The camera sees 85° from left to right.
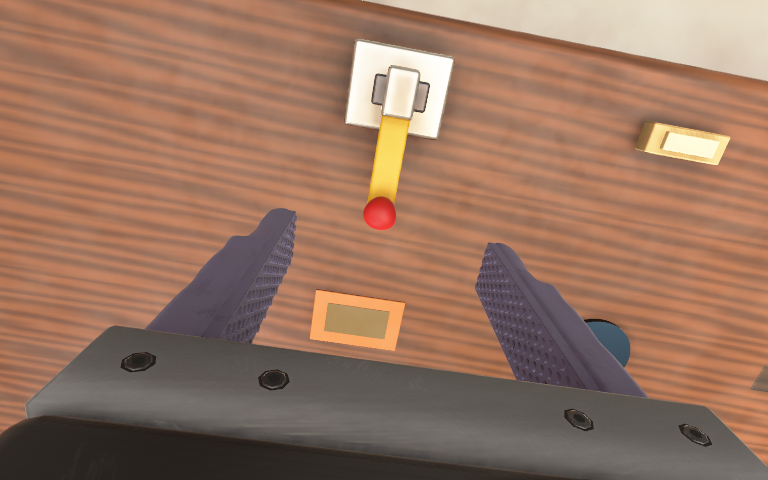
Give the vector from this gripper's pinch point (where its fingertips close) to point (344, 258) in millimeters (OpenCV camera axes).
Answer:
(-36, 11, 173)

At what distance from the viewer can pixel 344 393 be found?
0.066 metres

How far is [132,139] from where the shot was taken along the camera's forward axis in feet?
1.051

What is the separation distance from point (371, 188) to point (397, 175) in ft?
0.063

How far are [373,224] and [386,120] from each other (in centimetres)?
6.5

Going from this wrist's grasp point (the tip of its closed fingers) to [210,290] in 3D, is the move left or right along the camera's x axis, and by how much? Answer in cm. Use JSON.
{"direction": "left", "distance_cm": 4.6}

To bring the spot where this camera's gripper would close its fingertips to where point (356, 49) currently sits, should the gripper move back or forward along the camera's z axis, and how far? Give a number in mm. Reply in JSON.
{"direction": "forward", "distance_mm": 89}

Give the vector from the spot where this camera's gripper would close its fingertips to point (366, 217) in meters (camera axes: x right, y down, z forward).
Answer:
(-0.013, -0.019, 0.083)

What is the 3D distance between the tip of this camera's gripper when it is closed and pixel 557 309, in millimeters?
77

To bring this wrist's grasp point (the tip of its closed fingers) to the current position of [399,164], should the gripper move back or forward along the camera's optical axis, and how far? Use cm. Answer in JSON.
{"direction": "forward", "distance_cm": 8.6}

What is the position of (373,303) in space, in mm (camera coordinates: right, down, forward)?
(-9, 56, 373)

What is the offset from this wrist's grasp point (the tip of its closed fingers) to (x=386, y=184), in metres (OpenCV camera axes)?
(-0.001, -0.042, 0.090)

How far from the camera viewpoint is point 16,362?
15.52 inches

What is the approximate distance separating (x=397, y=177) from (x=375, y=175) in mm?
14

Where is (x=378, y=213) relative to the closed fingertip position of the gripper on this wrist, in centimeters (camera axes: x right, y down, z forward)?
(-0.6, -2.2, 7.9)

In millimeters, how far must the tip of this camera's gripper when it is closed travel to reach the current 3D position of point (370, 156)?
158

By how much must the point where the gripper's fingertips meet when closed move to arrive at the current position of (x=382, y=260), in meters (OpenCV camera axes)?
(-0.004, 0.013, 0.174)

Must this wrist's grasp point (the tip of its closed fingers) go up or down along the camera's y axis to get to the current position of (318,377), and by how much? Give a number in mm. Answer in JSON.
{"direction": "down", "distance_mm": 17}

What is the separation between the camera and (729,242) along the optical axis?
1.170ft

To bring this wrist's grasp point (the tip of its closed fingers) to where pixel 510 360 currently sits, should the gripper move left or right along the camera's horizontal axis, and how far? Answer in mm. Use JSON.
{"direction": "right", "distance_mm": 40}
